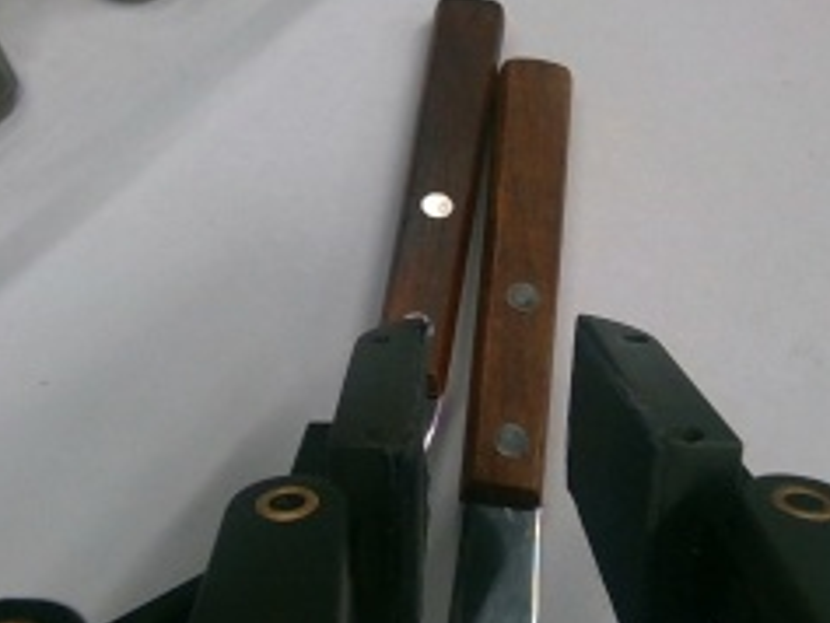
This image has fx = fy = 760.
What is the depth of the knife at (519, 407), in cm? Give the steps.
True size ≈ 1.3 cm
Edges: (471, 404), (548, 409)
Size in pixels = sqrt((548 - 471)^2 + (409 - 404)^2) = 77 px
Distance from the camera = focal length * true size / size in pixels = 760 * 1.3 / 77 = 12.8 cm
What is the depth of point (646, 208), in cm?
16.1
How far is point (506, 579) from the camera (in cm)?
11.9
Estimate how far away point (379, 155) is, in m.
0.16
